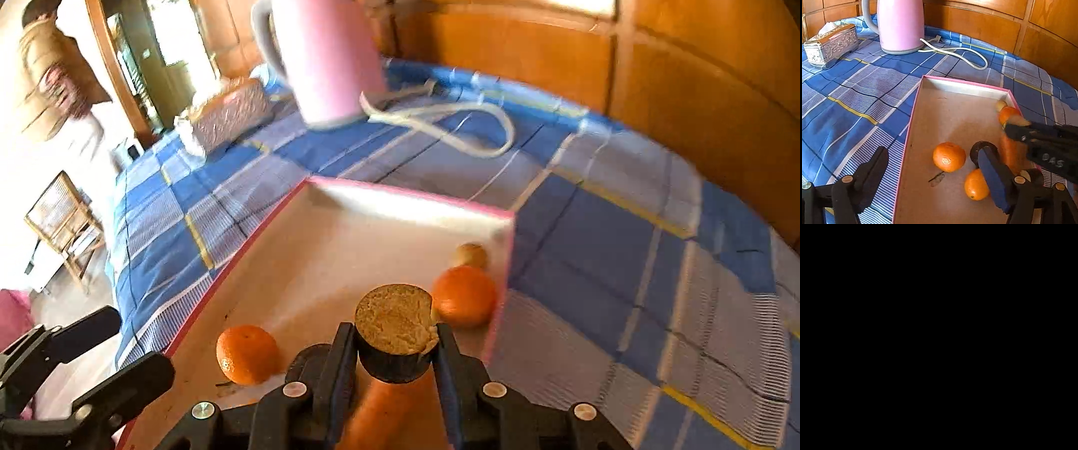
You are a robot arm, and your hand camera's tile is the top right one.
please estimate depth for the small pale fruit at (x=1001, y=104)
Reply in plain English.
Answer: Measured from the camera, the small pale fruit at (x=1001, y=104) is 275 mm away.
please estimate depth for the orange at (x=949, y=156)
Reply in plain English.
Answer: Measured from the camera, the orange at (x=949, y=156) is 171 mm away.
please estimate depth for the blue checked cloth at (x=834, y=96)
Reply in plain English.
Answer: Measured from the camera, the blue checked cloth at (x=834, y=96) is 271 mm away.
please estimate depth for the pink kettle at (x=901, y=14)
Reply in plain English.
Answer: Measured from the camera, the pink kettle at (x=901, y=14) is 343 mm away.
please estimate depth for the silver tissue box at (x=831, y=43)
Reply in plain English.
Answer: Measured from the camera, the silver tissue box at (x=831, y=43) is 332 mm away.
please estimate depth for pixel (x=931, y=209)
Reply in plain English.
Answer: Measured from the camera, pixel (x=931, y=209) is 152 mm away.
